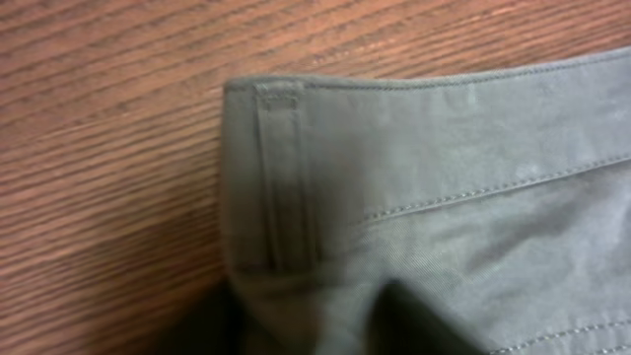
In image space, the end effector points at the waistband after moving up.
With respect to the gripper tips, the lateral displacement of the waistband is 0.5 in right.
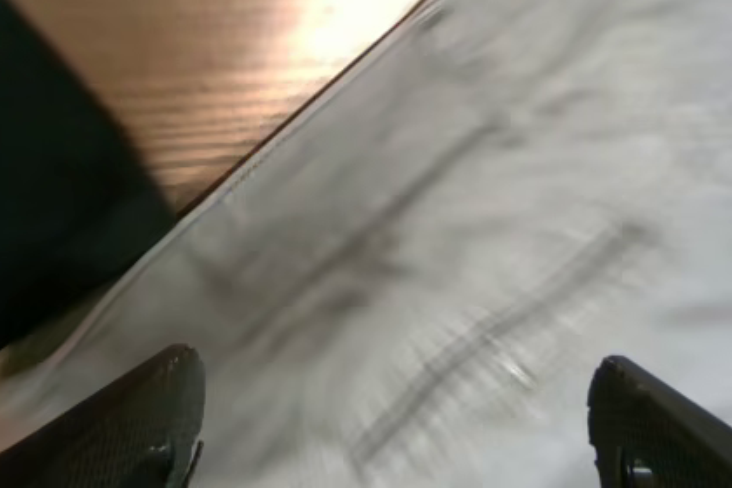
With respect to the gripper tips, the lateral displacement of the cloth at <6, 210> is 4.6 in left.
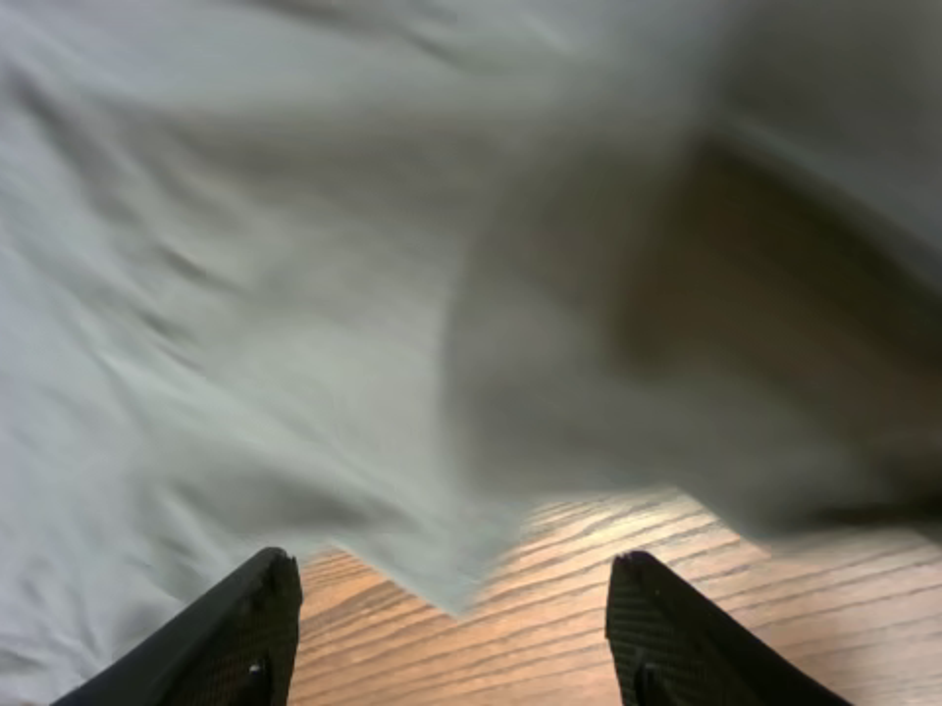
With respect to the gripper tips, the lateral displacement of the cloth at <246, 234> is 2.8 in left.
